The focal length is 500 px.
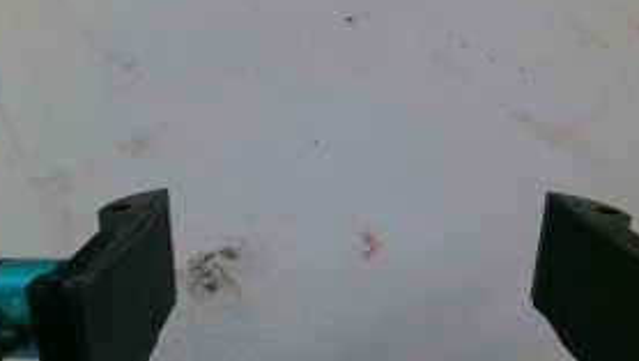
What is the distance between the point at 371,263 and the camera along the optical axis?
0.170 metres

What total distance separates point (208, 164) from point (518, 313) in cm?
12.7

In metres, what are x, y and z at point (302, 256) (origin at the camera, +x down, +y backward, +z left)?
(0.026, -0.172, 0.006)

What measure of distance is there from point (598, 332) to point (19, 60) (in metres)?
0.279

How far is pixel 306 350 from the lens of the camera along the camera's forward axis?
5.89 inches

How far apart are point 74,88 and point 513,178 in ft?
0.668

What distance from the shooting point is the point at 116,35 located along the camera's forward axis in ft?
0.882

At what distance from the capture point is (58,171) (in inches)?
7.92

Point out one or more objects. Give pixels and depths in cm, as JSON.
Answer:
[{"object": "small red fleck", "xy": [371, 244], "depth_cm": 17.6}]

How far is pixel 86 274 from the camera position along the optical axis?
0.222 feet

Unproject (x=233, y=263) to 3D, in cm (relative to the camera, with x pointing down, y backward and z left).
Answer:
(2.9, -17.0, 3.0)

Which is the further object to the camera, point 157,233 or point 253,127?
point 253,127

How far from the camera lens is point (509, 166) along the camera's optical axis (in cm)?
20.0

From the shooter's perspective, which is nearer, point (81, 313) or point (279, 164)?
point (81, 313)

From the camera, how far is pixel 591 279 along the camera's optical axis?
83mm

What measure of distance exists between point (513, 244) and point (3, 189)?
0.196m

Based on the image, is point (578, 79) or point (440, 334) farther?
point (578, 79)

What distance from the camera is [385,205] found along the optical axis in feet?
0.615
